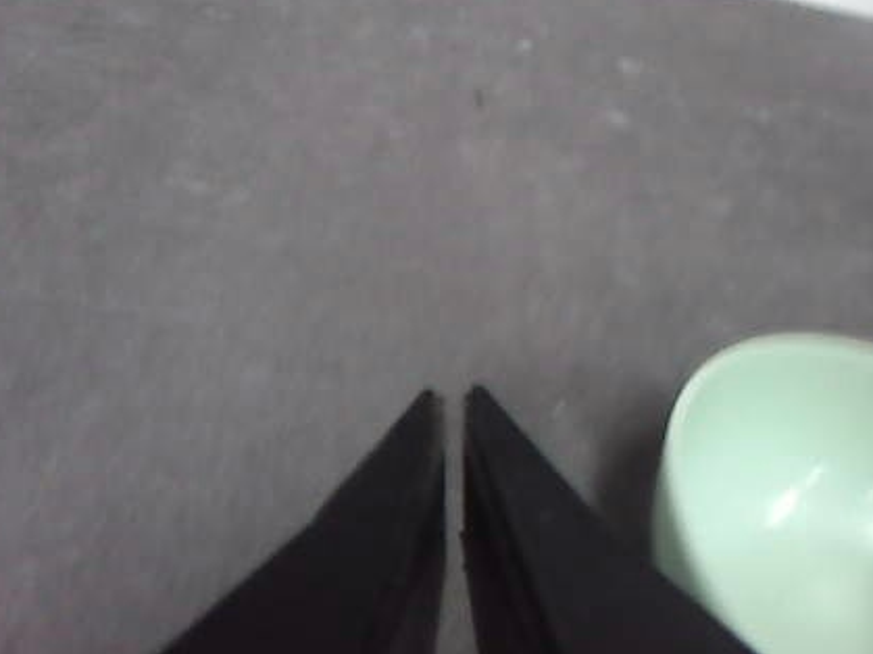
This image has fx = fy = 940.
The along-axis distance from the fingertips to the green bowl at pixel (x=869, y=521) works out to 0.13 metres.
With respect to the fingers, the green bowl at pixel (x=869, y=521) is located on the right.
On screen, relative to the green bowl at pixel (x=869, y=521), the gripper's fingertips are higher.
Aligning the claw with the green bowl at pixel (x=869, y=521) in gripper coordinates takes 0.13 metres right and 0.13 metres down.
